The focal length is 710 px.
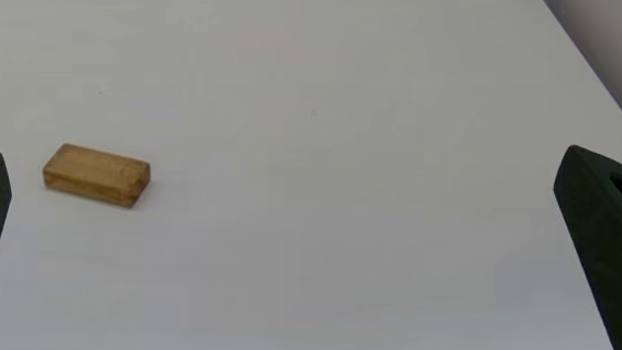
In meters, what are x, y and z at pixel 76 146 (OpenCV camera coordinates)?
(-0.139, -0.017, 0.405)

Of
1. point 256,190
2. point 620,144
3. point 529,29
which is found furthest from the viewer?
point 529,29

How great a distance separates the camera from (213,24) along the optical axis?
22.81 inches

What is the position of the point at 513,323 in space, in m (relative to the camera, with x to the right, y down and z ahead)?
(0.095, 0.071, 0.349)

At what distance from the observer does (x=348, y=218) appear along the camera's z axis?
40.2 cm

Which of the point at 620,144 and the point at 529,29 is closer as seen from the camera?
the point at 620,144

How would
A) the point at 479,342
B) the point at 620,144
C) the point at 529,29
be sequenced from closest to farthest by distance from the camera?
the point at 479,342, the point at 620,144, the point at 529,29

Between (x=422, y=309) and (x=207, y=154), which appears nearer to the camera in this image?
(x=422, y=309)

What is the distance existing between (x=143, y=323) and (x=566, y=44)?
1.386 feet

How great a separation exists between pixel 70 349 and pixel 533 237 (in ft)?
0.82

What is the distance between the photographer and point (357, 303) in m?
0.35

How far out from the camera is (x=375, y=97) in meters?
0.51

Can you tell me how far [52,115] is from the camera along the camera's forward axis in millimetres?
462

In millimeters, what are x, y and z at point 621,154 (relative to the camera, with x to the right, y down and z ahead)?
(192, -12, 473)

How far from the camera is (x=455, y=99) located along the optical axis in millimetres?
514

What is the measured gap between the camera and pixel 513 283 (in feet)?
1.22

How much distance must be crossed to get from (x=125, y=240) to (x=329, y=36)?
0.28 m

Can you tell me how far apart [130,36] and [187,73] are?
7.3cm

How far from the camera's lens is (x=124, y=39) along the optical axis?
1.815ft

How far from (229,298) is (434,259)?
0.366 feet

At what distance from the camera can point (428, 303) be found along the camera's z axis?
35.5 centimetres

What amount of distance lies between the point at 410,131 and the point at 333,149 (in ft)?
0.18

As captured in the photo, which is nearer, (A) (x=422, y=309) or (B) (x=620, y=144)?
(A) (x=422, y=309)
